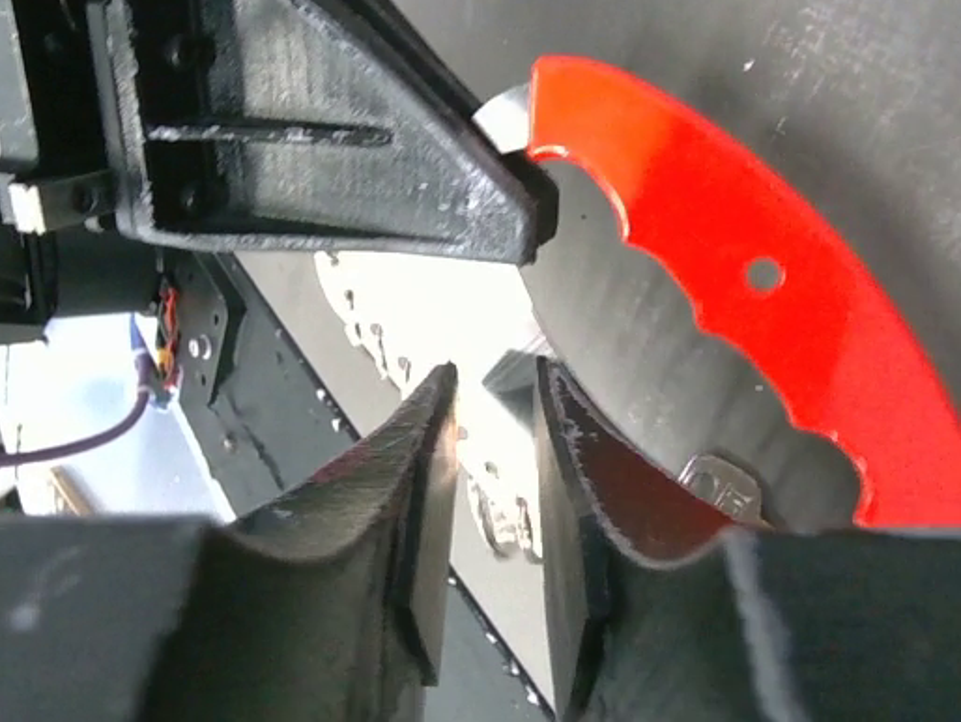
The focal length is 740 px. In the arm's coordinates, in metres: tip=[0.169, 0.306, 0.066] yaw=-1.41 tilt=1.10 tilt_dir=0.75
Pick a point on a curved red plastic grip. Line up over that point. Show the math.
Curved red plastic grip: at (774, 283)
Spot straight below the gripper: (514, 376)
Error right in the image ≈ 0.046 m
Error up in the image ≈ 0.021 m
Image right, in the arm's axes = (cos(yaw), sin(yaw)) = (cos(-1.41), sin(-1.41)) = (0.160, -0.987)
Image up, in the arm's axes = (-sin(yaw), cos(yaw)) = (0.987, 0.160)
Move = error right * image right + error up * image up = 0.046 * (0.160, -0.987) + 0.021 * (0.987, 0.160) = (0.028, -0.042) m
Target = tip + move = (0.169, 0.306) + (0.028, -0.042) = (0.197, 0.264) m
Distance to move = sqrt(0.028^2 + (-0.042)^2) = 0.050 m
Already lined up (within 0.02 m)? 0.050 >= 0.02, so no
